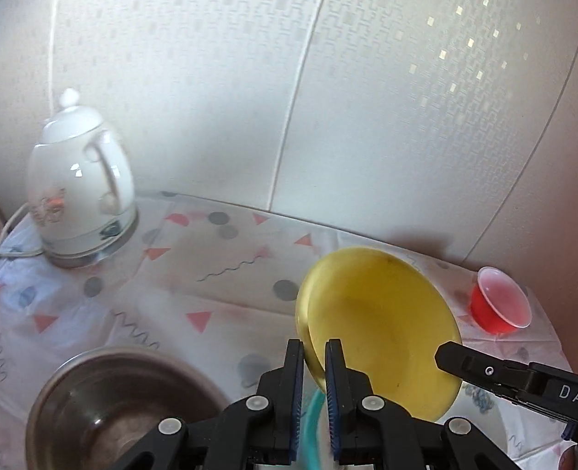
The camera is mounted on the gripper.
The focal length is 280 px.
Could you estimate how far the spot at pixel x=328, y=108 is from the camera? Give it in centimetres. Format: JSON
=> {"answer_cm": 33.6}
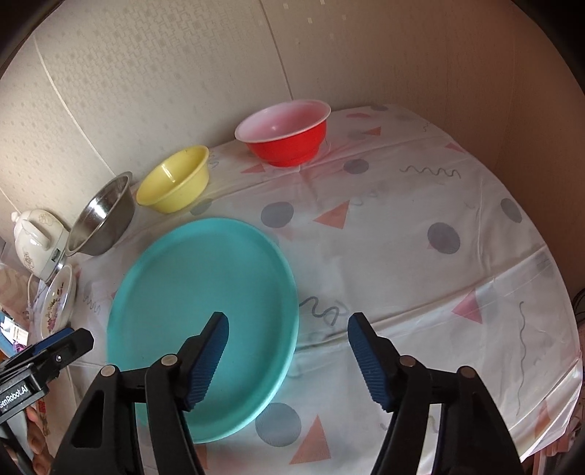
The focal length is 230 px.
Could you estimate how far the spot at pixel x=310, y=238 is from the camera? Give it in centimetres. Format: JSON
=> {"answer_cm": 18.4}
